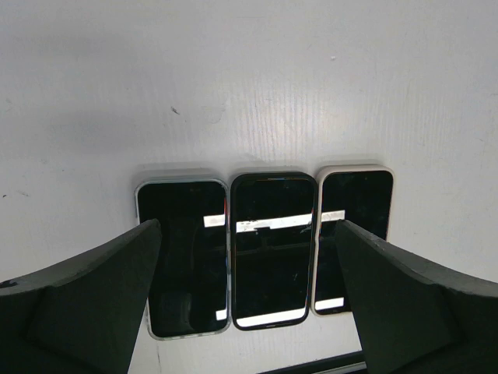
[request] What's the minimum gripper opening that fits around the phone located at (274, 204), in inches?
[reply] 3.0in
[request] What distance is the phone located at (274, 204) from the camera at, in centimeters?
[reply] 26.0cm
